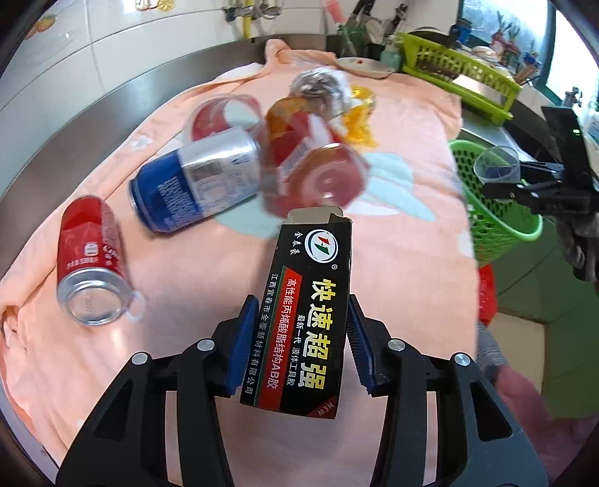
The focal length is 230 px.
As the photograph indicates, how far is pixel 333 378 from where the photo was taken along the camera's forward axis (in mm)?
85

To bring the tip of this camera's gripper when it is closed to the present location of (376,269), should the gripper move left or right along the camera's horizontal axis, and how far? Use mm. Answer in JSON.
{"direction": "right", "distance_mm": 58}

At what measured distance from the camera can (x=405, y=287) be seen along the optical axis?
6.35 inches

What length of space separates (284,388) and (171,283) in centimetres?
12.5

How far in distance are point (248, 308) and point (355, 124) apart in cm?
25.3

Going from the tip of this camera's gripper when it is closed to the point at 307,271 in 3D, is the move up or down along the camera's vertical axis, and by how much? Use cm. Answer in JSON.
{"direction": "up", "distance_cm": 2.0}

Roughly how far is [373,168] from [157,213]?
0.23m

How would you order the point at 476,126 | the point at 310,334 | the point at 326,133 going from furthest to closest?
the point at 476,126 → the point at 326,133 → the point at 310,334

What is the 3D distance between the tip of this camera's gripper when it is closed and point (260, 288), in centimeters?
4.2

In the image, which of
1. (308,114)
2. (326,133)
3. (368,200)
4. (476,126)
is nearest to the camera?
(326,133)

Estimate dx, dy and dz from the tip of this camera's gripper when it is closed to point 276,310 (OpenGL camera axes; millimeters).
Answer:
(-12, 2, 24)

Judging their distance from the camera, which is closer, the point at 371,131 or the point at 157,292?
the point at 157,292

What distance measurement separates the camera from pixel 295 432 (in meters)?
0.10

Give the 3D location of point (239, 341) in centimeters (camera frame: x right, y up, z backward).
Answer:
(-2.4, -3.8, -8.2)

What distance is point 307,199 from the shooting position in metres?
0.17

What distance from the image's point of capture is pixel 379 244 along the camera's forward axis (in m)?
0.19

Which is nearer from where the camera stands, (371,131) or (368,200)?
(368,200)

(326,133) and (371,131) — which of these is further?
(371,131)

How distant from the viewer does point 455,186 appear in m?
0.24

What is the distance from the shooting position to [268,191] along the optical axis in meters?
0.22

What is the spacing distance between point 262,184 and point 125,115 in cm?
30.3

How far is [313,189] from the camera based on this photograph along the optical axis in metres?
0.17

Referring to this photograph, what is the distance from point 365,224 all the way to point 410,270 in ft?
0.18

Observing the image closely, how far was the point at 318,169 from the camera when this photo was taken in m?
0.15

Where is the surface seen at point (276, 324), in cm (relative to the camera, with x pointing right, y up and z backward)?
(-1.2, -3.8, -10.3)

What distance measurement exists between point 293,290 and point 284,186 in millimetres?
83

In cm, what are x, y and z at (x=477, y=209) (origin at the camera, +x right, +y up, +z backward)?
(27.5, 5.1, -28.3)
